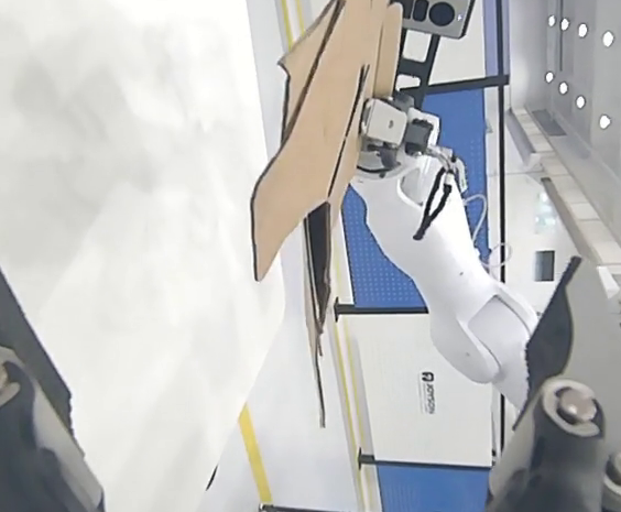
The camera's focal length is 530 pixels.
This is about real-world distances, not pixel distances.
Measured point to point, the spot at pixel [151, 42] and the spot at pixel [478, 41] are 264 centimetres apart.
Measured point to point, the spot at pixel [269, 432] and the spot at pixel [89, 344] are 213 centimetres apart.
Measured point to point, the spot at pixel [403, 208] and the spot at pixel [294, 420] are 240 centimetres apart.
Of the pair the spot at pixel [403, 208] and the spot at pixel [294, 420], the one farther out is the spot at pixel [294, 420].
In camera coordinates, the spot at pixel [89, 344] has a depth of 37 centimetres.
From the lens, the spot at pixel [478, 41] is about 271 centimetres away.
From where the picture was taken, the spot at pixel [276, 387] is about 253 centimetres away.
